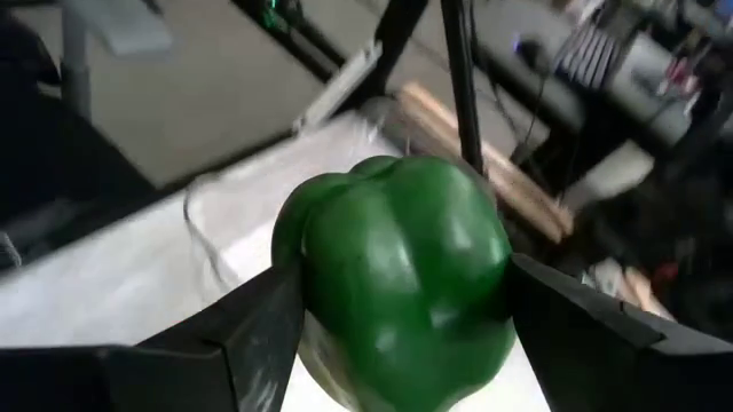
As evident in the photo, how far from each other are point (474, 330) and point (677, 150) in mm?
400

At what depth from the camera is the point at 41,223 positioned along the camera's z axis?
277 mm

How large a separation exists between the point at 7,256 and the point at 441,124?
1.583ft

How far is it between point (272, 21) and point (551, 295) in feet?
1.964

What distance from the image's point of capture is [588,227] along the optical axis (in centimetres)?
44.4

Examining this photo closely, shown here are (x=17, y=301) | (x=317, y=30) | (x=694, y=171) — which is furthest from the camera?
(x=317, y=30)

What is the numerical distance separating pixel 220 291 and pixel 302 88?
1.088 feet

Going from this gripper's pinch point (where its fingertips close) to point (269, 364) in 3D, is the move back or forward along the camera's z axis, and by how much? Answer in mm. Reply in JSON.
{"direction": "back", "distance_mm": 33}

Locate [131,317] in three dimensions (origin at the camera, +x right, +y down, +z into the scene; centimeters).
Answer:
(-17.9, 8.1, 27.6)

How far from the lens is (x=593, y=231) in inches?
16.91

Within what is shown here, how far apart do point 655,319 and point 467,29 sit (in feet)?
1.270

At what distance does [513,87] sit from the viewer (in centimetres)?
73.9

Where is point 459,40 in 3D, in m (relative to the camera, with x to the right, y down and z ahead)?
(0.093, -0.174, 0.380)

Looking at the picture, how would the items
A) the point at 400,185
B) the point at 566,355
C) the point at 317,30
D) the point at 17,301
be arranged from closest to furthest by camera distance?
the point at 566,355
the point at 400,185
the point at 17,301
the point at 317,30

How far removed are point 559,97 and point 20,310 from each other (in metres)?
0.824

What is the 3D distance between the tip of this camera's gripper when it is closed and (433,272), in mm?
19

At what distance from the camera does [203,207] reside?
352mm

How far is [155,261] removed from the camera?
30.6 cm

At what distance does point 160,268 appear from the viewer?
306 millimetres

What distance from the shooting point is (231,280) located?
32.4cm

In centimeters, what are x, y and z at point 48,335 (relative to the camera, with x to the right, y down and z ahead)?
(-21.9, 8.6, 25.1)

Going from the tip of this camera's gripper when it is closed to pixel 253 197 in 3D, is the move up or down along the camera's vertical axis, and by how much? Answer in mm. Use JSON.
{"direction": "up", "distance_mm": 31}

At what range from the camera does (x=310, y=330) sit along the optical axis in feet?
0.328

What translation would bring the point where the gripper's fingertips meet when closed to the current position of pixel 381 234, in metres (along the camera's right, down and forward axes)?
(-0.007, -0.013, -0.018)

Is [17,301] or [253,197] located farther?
[253,197]

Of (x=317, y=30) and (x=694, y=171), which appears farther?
(x=317, y=30)
